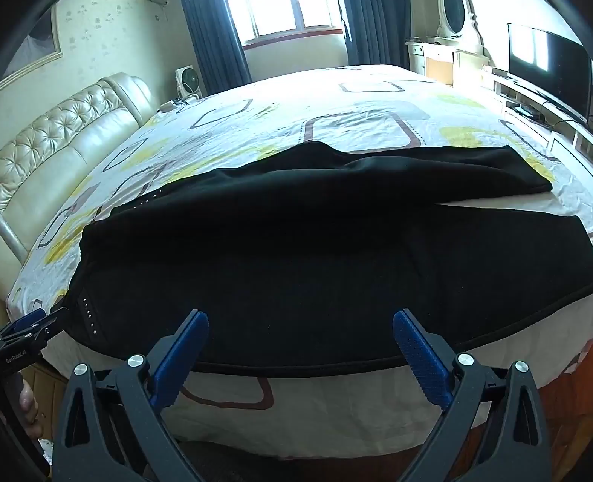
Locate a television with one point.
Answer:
[547, 66]

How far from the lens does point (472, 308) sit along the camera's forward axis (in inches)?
5.66

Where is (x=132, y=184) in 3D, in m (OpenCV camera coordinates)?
(-0.432, -0.149, 0.484)

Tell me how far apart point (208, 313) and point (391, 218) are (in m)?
0.200

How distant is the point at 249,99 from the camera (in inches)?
32.32

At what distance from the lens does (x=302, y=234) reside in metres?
0.230

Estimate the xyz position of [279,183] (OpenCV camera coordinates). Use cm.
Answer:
(-1.8, -6.2, 24.6)

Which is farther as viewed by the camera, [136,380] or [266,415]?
[266,415]

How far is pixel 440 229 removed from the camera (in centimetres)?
20.4

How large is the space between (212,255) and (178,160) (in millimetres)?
395

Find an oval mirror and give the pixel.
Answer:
[454,17]

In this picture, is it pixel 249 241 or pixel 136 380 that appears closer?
pixel 136 380

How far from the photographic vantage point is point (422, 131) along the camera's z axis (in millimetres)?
364

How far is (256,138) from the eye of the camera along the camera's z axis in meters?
0.460

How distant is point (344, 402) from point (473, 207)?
0.250 metres

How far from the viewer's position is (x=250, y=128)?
528 millimetres

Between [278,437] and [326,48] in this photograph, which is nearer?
[278,437]

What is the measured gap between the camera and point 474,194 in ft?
0.731

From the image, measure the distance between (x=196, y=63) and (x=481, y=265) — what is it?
3373mm
